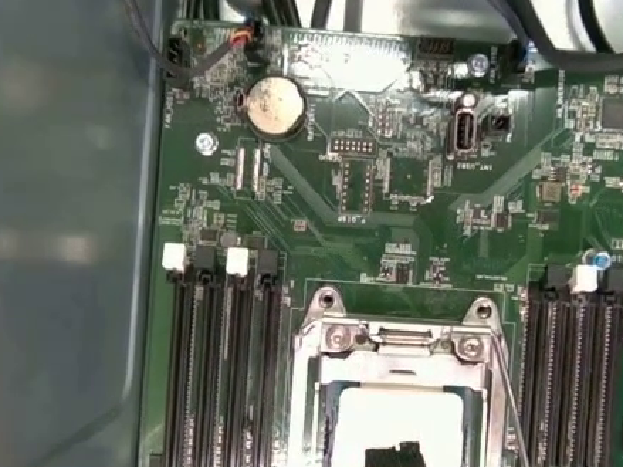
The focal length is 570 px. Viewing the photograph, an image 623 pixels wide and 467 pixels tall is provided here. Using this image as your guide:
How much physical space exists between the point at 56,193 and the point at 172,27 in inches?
3.50

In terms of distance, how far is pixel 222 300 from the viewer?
0.650 feet

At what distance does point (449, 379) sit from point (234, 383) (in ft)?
0.243

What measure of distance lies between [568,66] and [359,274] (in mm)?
102

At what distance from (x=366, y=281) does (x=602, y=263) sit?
8.2cm

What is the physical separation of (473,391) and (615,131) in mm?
106

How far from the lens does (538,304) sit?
19.2 cm

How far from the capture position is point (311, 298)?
0.655ft

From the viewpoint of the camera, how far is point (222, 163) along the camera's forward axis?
203 mm

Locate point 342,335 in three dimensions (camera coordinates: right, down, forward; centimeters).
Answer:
(1.1, 3.5, 19.2)

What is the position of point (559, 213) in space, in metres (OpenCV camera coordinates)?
(0.089, -0.007, 0.195)

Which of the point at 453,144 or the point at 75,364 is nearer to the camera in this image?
the point at 75,364

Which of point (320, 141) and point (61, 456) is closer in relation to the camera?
point (61, 456)

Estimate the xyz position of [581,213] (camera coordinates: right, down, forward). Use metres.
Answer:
(0.097, -0.007, 0.195)

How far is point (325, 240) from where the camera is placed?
0.200 m

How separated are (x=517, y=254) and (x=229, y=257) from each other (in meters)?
0.100

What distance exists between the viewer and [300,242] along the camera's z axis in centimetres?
20.1

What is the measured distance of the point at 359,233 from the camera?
0.199 metres

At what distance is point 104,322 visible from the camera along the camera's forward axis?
0.576 feet

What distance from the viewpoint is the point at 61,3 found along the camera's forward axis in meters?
0.141

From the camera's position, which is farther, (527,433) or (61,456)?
(527,433)
